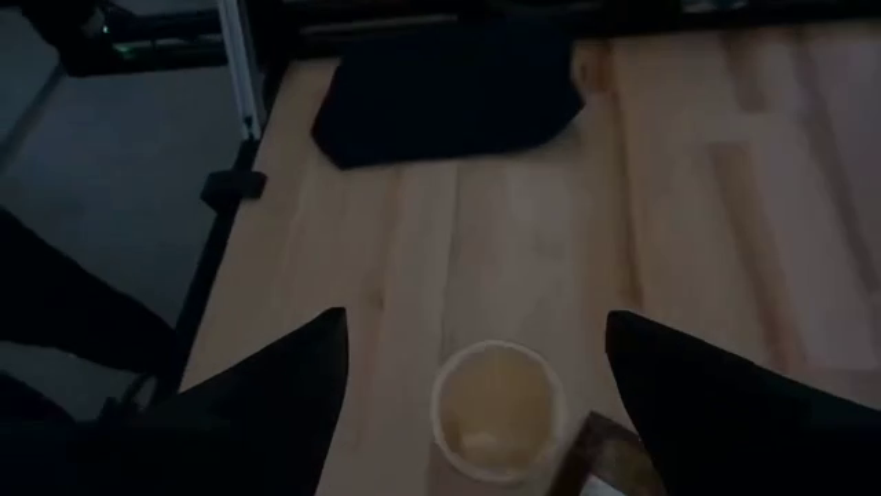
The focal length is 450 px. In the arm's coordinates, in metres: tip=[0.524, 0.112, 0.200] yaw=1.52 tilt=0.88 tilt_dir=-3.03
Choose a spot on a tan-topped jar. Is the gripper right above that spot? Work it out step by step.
Tan-topped jar: at (497, 405)
Spot straight below the gripper: (511, 398)
Error right in the image: about -0.006 m
Error up in the image: about -0.003 m
Image right, in the arm's axes = (cos(yaw), sin(yaw)) = (cos(1.52), sin(1.52)) = (0.051, 0.999)
Image up, in the arm's axes = (-sin(yaw), cos(yaw)) = (-0.999, 0.051)
Move = error right * image right + error up * image up = -0.006 * (0.051, 0.999) + (-0.003) * (-0.999, 0.051) = (0.003, -0.006) m
Target = tip + move = (0.524, 0.112) + (0.003, -0.006) = (0.527, 0.106) m
Distance to move = sqrt(0.003^2 + (-0.006)^2) = 0.007 m
Lined up (within 0.02 m)? 0.007 < 0.02, so yes
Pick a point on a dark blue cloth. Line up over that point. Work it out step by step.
Dark blue cloth: at (441, 95)
Spot straight below the gripper: (511, 398)
Error right in the image: about -0.047 m
Error up in the image: about 0.275 m
Image right, in the arm's axes = (cos(yaw), sin(yaw)) = (cos(1.52), sin(1.52)) = (0.051, 0.999)
Image up, in the arm's axes = (-sin(yaw), cos(yaw)) = (-0.999, 0.051)
Move = error right * image right + error up * image up = -0.047 * (0.051, 0.999) + 0.275 * (-0.999, 0.051) = (-0.277, -0.033) m
Target = tip + move = (0.524, 0.112) + (-0.277, -0.033) = (0.247, 0.079) m
Distance to move = sqrt((-0.277)^2 + (-0.033)^2) = 0.279 m
Lined up already (within 0.02 m)? 0.279 >= 0.02, so no
